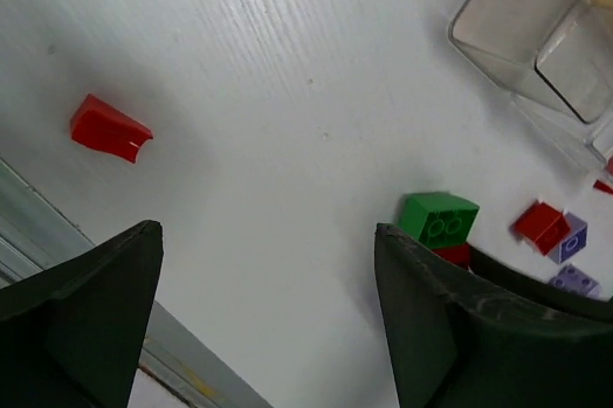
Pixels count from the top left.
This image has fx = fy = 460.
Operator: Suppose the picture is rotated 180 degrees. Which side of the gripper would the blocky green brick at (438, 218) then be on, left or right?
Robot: left
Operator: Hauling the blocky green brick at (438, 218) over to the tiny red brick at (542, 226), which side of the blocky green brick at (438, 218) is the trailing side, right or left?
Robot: left
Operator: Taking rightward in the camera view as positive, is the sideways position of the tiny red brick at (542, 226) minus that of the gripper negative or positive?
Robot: positive
